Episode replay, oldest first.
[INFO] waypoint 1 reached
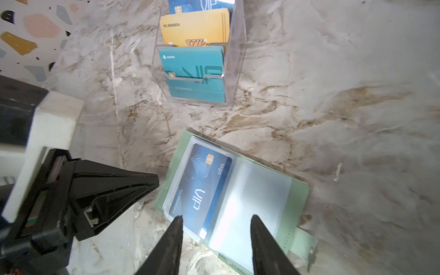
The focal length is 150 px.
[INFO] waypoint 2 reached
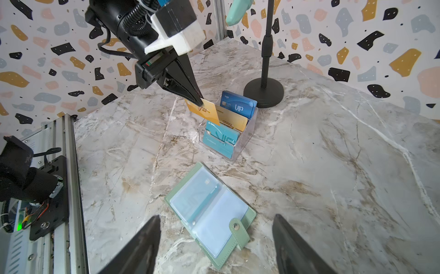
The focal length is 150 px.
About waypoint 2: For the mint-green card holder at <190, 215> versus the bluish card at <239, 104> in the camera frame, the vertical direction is down.
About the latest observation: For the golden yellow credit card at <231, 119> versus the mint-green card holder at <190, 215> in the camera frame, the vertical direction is up.
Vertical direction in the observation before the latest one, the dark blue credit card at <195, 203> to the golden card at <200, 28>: up.
